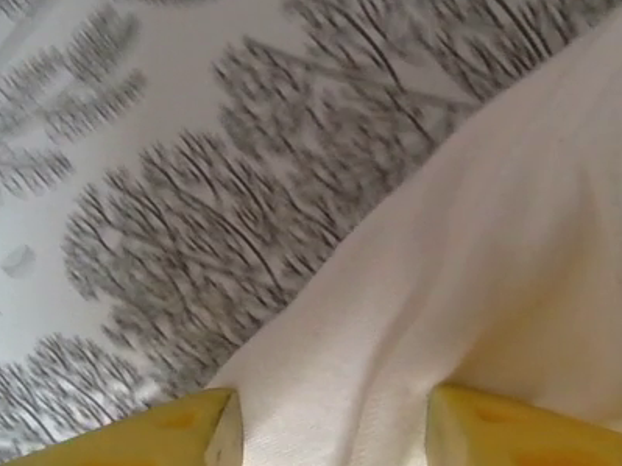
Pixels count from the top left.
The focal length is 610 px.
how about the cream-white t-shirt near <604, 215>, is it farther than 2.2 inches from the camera yep
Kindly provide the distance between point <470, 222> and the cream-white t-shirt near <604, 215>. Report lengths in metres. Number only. 0.018
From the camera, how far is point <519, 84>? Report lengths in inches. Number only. 3.0
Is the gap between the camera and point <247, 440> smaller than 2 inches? nope
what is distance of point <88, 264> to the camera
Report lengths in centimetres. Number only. 9.8
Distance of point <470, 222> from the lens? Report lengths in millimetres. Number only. 85
